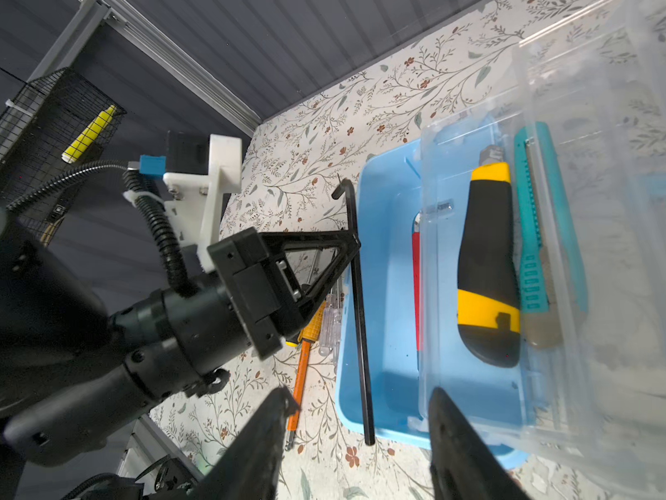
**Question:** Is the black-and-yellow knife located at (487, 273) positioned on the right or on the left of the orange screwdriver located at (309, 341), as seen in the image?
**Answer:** right

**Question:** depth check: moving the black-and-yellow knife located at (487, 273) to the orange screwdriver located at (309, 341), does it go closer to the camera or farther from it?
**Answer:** farther

